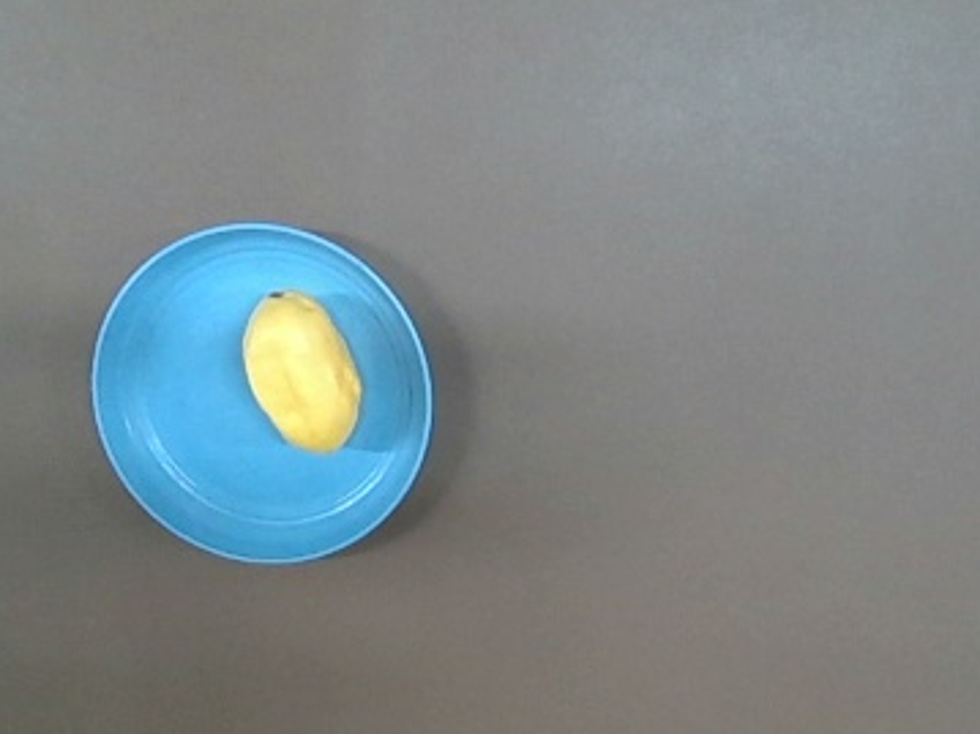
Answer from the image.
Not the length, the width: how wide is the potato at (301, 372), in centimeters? 6 centimeters
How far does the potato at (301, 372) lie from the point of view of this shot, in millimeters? 551 millimeters
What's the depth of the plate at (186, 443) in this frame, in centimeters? 63 centimeters
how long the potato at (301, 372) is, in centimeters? 9 centimeters
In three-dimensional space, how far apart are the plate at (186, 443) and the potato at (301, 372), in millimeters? 120 millimeters
